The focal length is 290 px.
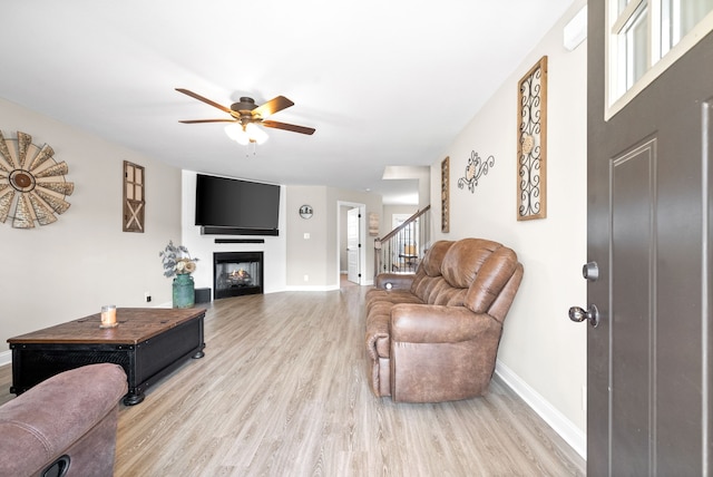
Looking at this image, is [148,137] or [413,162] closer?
[148,137]

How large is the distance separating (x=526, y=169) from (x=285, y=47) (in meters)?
1.77

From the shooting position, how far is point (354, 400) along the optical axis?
1993 millimetres

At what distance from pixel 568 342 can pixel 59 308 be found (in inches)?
177

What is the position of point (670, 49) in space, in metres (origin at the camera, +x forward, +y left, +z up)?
(0.59, -0.63, 0.38)

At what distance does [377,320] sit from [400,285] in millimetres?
1538

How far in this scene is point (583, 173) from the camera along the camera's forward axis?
4.84 ft

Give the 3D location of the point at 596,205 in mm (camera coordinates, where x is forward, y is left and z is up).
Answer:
(856, -697, 95)

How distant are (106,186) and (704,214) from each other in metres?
4.82

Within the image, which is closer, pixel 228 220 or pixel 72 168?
pixel 72 168

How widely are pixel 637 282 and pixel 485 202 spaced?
2.11 m

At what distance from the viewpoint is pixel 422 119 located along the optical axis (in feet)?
9.84

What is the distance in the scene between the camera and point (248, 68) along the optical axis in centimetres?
211

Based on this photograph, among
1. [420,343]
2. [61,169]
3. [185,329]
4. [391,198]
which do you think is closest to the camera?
[420,343]

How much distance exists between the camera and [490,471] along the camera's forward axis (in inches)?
54.5

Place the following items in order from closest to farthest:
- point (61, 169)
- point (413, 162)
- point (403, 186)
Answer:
point (61, 169), point (413, 162), point (403, 186)

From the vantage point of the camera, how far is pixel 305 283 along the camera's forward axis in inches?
253

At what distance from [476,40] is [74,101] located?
335cm

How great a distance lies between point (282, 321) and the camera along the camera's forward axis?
400 cm

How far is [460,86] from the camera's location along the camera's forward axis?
2357 millimetres

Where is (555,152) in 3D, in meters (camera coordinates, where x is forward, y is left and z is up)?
(1.69, -1.14, 0.50)

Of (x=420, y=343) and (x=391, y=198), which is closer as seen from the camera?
(x=420, y=343)

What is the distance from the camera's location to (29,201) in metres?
2.77
